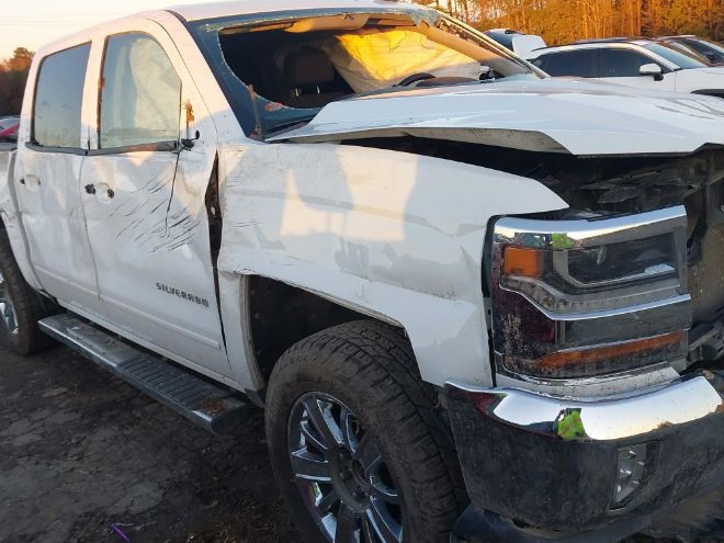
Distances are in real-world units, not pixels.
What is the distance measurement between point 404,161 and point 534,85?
948mm

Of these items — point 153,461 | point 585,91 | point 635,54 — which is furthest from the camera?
point 635,54

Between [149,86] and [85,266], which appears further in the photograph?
[85,266]

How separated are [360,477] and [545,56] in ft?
37.4

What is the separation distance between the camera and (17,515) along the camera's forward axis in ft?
10.3

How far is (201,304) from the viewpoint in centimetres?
285

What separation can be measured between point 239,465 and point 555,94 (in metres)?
2.22

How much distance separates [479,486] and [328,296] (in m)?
0.77

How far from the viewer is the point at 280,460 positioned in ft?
8.27

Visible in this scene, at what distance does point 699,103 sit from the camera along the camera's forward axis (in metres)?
2.32

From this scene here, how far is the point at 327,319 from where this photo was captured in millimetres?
2806

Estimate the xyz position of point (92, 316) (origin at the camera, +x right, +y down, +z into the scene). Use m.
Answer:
(-1.56, 0.26, 4.08)

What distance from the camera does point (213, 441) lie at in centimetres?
361

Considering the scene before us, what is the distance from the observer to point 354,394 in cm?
205

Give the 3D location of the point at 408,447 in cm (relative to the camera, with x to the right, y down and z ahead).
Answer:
(13, 49, 193)

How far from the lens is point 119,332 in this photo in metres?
3.80

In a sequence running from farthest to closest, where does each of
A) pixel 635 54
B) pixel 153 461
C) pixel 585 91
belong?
1. pixel 635 54
2. pixel 153 461
3. pixel 585 91

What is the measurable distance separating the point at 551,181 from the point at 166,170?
1.69m

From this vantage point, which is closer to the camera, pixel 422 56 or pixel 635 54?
pixel 422 56

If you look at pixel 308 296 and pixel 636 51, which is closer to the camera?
pixel 308 296

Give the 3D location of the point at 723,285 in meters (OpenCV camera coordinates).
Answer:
(1.20, 0.05, 2.27)

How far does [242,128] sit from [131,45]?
1023mm

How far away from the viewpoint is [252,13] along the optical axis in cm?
319
